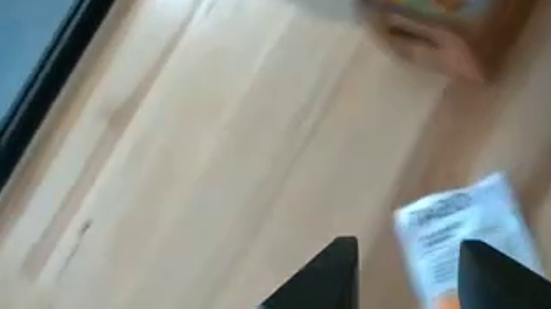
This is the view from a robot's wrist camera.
more distant of the spot at pixel (239, 188) / the spot at pixel (158, 27):
the spot at pixel (158, 27)
distance camera to the spot at pixel (508, 285):
0.079 m
distance from camera to the spot at pixel (271, 308):
0.075 m
the spot at pixel (379, 248)-the spot at pixel (148, 246) closer to camera:
the spot at pixel (379, 248)
